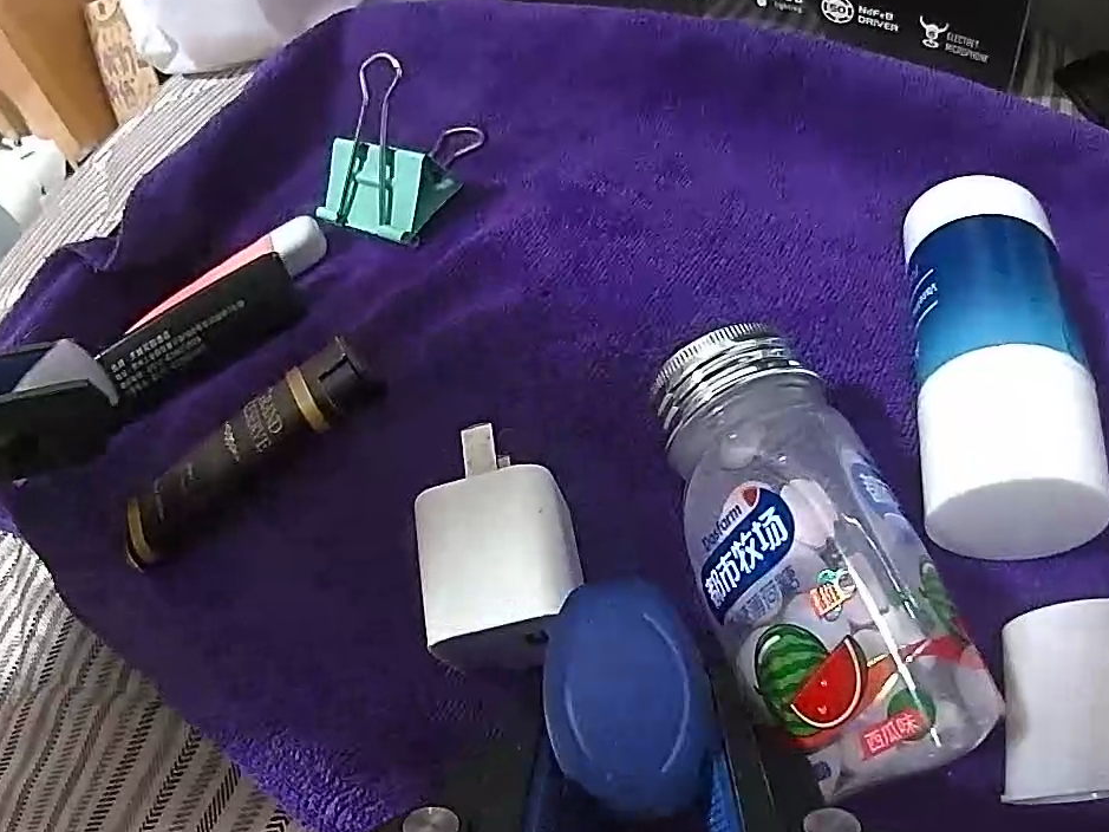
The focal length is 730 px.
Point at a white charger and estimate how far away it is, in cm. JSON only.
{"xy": [494, 561], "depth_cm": 11.6}
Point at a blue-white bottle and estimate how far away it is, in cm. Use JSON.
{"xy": [1002, 361], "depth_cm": 11.3}
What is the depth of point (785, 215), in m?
0.18
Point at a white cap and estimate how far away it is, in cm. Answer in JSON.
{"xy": [1084, 697], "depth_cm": 9.4}
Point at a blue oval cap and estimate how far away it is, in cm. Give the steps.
Location: (630, 697)
Opposite edges: (545, 716), (709, 685)
Size in the image = √((709 − 545)² + (716 − 685)²) = 167 px
True size ≈ 2.3 cm
Distance = focal length × true size ÷ size in the image = 730 × 2.3 ÷ 167 = 10.1 cm
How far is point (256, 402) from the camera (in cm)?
16.2
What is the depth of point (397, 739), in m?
0.13
